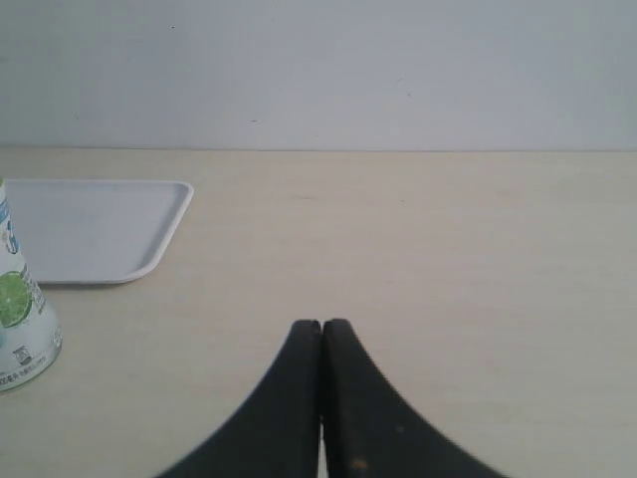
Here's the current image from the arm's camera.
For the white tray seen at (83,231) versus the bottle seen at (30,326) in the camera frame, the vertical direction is up.
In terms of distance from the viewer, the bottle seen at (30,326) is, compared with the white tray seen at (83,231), closer.
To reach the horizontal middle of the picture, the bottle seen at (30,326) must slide right.
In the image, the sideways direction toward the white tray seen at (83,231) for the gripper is left.
